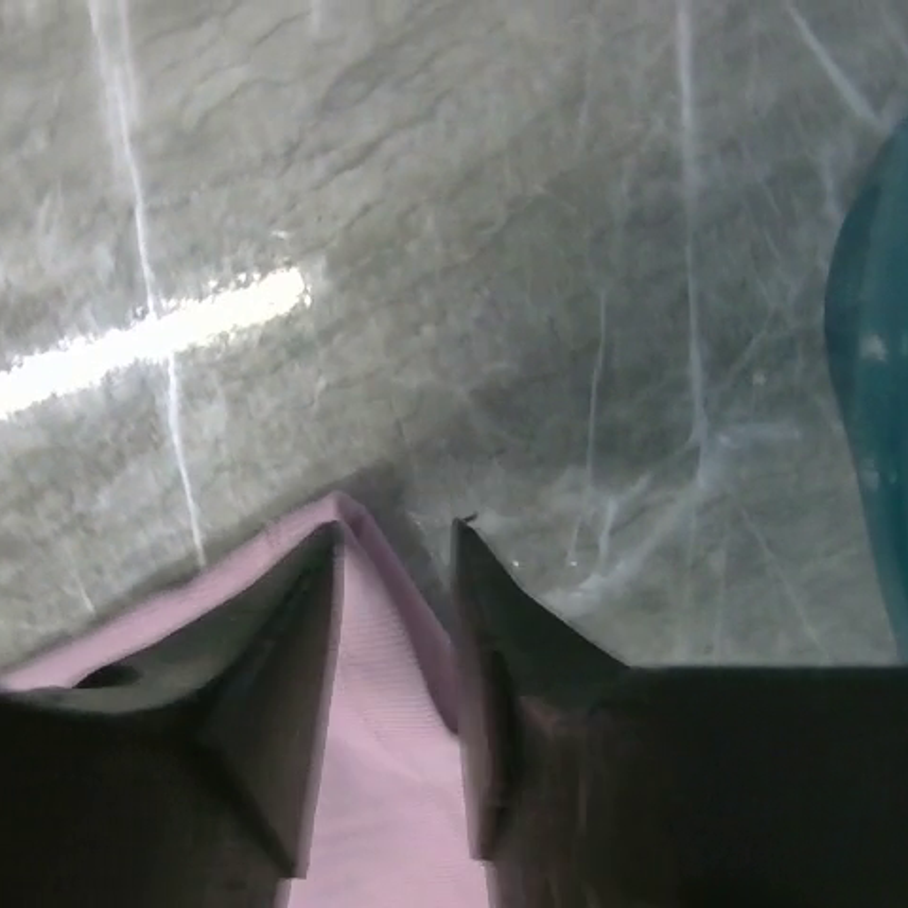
Input: How far into the scene is the pink cloth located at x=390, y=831, counting from the camera? [mm]
Output: The z-distance from the camera to the pink cloth is 203 mm.
